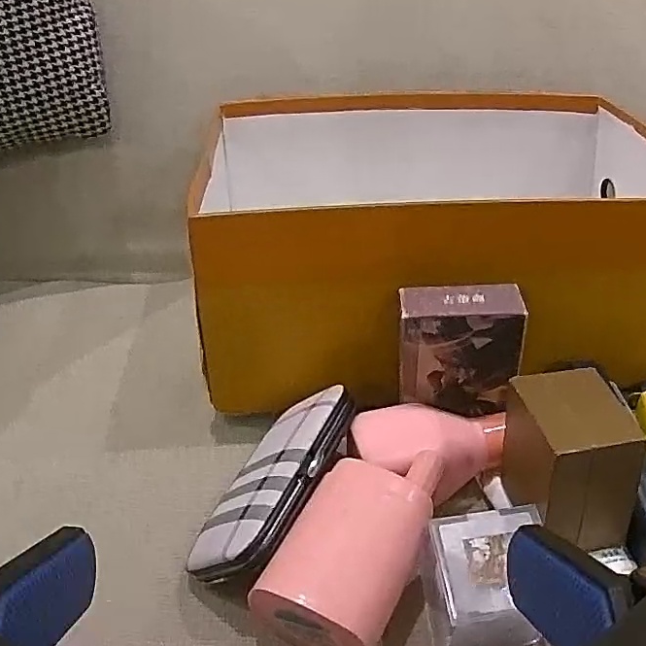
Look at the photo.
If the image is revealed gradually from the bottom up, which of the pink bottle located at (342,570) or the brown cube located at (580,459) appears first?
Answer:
the pink bottle
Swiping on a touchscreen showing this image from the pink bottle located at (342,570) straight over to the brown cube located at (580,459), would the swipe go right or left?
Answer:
right
